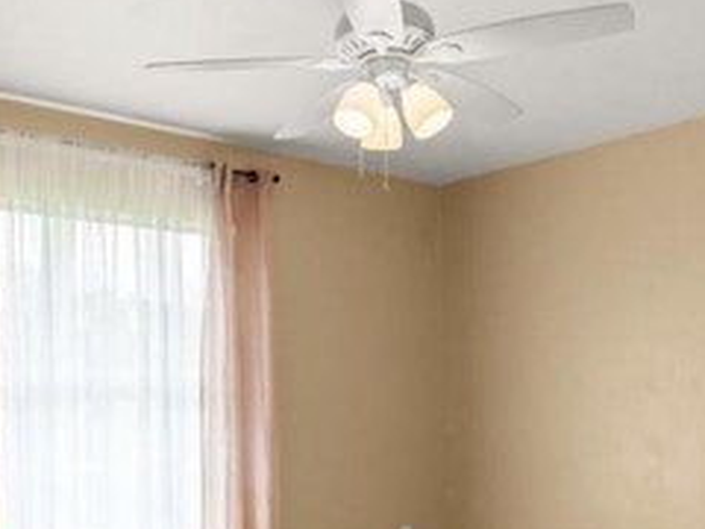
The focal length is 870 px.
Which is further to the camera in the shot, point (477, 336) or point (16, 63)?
point (477, 336)

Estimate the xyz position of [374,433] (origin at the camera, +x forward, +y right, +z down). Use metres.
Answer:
(5.00, 0.13, 0.99)

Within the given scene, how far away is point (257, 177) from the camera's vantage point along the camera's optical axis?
4.63 metres

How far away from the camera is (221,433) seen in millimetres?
4300

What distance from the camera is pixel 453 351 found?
5326 millimetres

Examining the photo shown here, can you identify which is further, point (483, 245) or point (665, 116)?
point (483, 245)

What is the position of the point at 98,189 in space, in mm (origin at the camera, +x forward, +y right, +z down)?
(4093, -1178, -328)

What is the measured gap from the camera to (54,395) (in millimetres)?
3802

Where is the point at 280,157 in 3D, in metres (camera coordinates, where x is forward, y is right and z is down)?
(4.83, -0.39, -0.55)

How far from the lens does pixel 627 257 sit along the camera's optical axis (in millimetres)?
4417

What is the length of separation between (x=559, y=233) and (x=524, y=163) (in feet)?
1.58

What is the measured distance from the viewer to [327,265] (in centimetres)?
495

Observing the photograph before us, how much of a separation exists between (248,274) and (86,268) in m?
0.87

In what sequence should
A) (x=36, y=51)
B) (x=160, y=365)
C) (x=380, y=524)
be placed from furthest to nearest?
(x=380, y=524)
(x=160, y=365)
(x=36, y=51)

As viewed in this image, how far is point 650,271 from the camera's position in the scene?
170 inches

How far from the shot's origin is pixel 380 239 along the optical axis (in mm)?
5204

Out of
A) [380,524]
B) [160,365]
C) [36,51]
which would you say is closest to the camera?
[36,51]

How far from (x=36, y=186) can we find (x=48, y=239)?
24cm

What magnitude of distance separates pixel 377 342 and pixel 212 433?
48.8 inches

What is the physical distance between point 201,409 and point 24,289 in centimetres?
103

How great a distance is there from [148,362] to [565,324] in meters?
2.17

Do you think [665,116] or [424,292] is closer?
[665,116]

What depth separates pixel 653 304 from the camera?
4.27 meters
